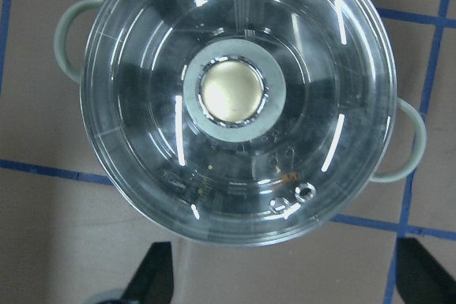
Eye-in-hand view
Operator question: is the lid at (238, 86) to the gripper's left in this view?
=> Yes.
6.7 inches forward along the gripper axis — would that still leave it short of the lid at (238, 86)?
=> No.
